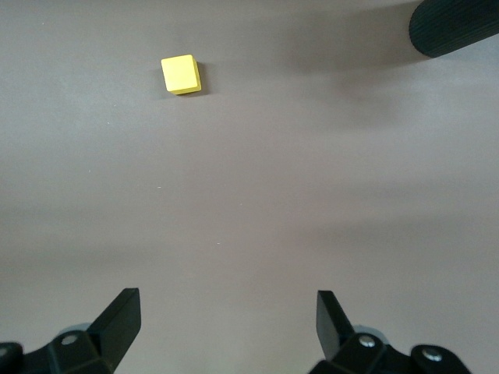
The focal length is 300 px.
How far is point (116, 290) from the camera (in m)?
0.60
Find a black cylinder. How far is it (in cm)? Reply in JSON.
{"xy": [444, 26], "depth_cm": 40.0}
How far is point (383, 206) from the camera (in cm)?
55.7
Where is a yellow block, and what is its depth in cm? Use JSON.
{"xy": [181, 72], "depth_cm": 46.3}
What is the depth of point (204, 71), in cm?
51.3
